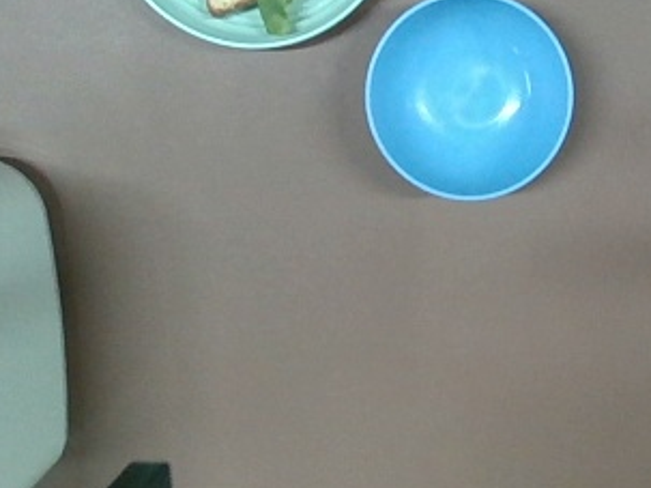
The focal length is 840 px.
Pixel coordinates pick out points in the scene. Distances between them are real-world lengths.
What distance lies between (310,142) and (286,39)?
79mm

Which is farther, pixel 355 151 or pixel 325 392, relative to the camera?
pixel 325 392

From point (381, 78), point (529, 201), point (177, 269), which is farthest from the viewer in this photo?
point (177, 269)

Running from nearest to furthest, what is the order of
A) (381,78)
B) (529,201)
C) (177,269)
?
(381,78), (529,201), (177,269)

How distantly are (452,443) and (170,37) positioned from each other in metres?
0.367

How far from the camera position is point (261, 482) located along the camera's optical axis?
68.3 centimetres

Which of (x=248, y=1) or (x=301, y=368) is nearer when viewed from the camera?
(x=248, y=1)

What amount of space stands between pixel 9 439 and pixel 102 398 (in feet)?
0.342

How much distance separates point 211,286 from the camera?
0.648 m

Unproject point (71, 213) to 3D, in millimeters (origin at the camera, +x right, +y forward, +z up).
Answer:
(-183, 651, 23)

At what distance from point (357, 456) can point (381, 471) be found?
22mm

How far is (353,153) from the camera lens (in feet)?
1.983

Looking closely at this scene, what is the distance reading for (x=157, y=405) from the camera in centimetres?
68.1

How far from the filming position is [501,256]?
0.604 meters

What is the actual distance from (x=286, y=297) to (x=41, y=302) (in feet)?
0.552

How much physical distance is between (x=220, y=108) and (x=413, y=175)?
6.07 inches

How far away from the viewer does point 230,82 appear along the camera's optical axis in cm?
60.6

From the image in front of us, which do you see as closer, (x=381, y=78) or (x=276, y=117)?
(x=381, y=78)

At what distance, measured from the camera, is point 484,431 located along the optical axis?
2.102 feet

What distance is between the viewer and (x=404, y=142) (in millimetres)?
562

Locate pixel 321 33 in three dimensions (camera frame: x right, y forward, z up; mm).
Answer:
(-2, 586, 148)

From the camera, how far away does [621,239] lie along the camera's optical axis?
585mm

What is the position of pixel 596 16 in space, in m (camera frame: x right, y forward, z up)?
(0.187, 0.549, 0.158)
